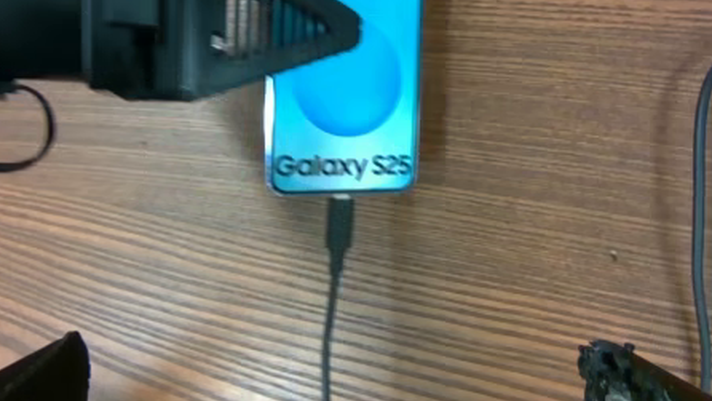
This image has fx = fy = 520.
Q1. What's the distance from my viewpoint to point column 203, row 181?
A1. Looks like 305 mm.

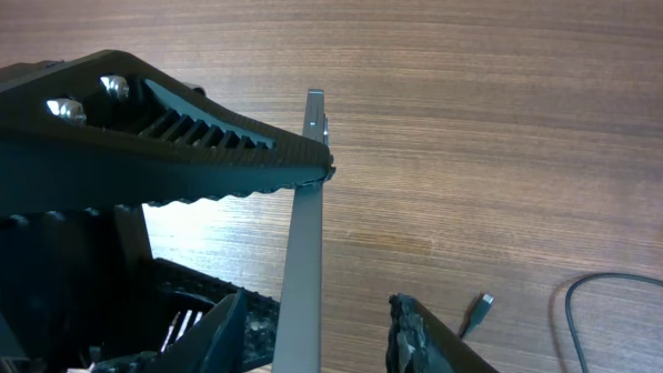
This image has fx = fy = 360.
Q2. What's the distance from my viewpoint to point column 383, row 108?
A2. Looks like 433 mm.

